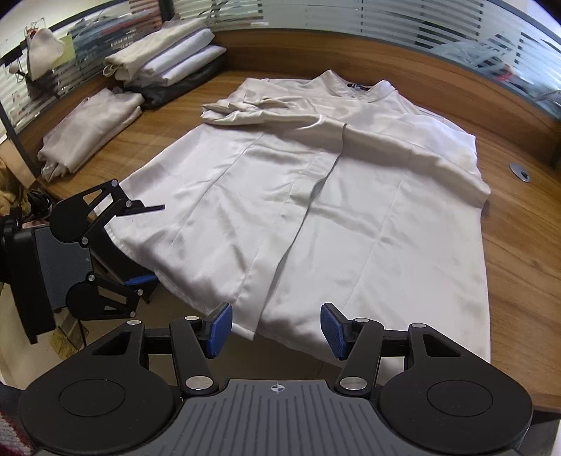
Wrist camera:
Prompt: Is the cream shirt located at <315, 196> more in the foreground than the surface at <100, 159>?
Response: Yep.

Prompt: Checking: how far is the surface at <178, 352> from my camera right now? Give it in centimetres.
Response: 6.8 cm.

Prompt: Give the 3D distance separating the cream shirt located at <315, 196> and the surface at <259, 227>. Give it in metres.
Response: 0.082 m.

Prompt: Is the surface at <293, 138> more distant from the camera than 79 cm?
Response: Nope.

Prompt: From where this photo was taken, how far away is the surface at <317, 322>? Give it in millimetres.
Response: 223 mm.

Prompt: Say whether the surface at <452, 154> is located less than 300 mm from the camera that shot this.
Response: Nope.

